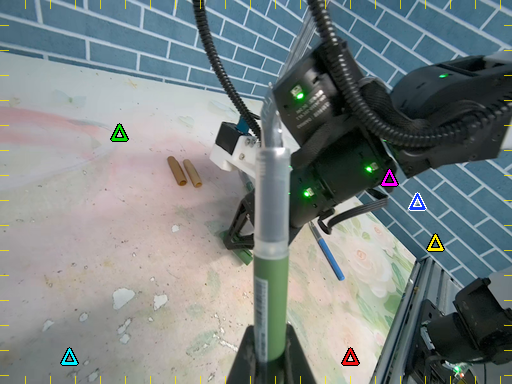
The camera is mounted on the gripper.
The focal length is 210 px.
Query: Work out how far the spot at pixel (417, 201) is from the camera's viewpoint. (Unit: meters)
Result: About 0.599 meters.
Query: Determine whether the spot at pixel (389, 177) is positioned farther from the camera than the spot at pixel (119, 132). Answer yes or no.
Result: No.
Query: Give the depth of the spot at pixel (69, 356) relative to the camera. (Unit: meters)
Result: About 0.178 meters.
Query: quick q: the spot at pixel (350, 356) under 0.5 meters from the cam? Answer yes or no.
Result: Yes.
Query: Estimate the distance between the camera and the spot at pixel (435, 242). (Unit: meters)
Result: About 0.582 meters.
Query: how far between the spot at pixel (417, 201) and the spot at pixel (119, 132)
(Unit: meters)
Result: About 0.744 meters.
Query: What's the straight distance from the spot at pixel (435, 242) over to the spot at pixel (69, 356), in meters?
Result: About 0.786 meters.
